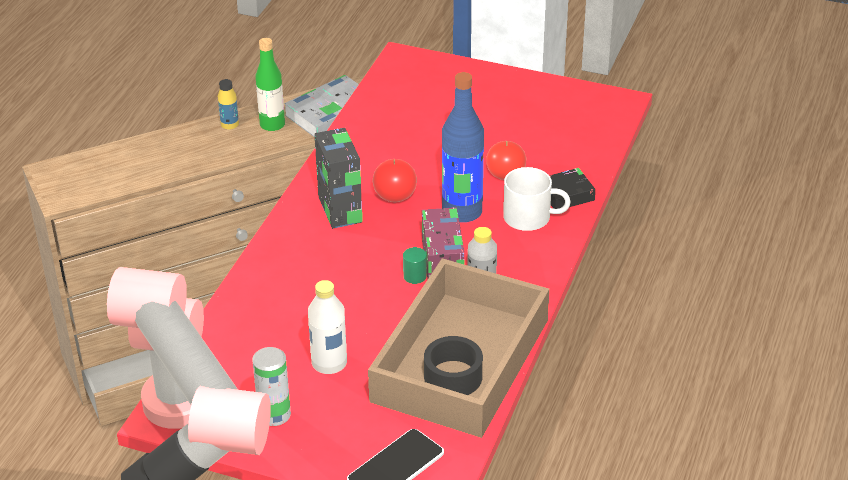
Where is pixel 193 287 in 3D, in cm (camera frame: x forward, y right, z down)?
(389.7, -55.0, 11.3)

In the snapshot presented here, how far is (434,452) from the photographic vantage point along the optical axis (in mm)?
2588

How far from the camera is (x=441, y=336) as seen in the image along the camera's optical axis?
2.799 m

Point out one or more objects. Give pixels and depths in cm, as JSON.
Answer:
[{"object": "box", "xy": [572, 188], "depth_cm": 306.6}]

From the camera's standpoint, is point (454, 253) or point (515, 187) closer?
point (454, 253)

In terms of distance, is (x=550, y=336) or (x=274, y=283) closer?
(x=274, y=283)

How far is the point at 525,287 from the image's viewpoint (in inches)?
109.80

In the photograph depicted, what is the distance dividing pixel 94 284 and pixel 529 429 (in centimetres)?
108.3

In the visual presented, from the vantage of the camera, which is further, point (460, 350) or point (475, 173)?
point (475, 173)

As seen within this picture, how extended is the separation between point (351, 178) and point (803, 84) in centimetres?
244.8

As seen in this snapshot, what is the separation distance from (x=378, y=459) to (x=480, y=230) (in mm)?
485

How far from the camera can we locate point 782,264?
14.338 feet

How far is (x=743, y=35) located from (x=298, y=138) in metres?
1.966

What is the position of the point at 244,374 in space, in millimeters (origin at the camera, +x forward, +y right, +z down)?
(2737, -301, 225)

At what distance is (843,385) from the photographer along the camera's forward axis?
158.37 inches

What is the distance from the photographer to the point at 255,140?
3.815m

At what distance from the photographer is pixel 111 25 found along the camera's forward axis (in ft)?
17.376

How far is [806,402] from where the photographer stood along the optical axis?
13.056ft
